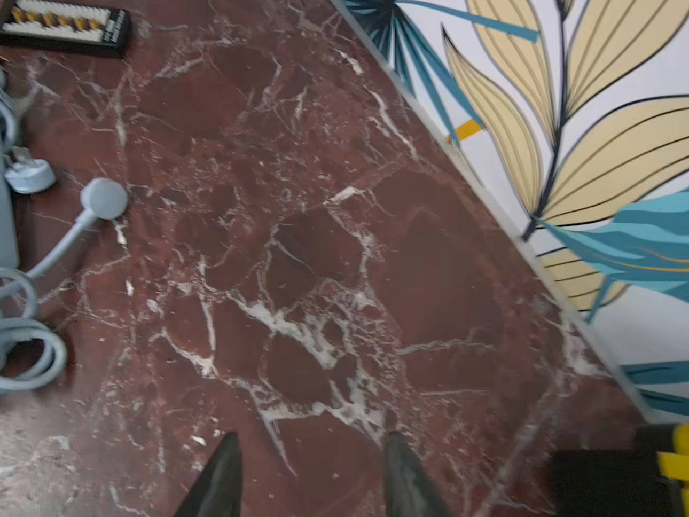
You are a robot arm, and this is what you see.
The side-to-side move that centers the gripper on the plug @ x=30, y=177 is 10.7 inches to the left.
